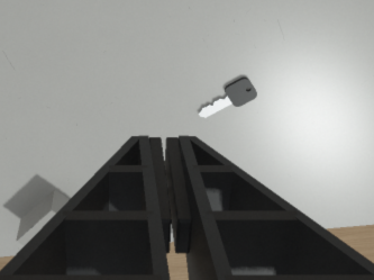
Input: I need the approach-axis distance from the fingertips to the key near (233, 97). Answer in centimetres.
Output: 27.5 cm.
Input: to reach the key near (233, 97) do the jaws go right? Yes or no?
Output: Yes.
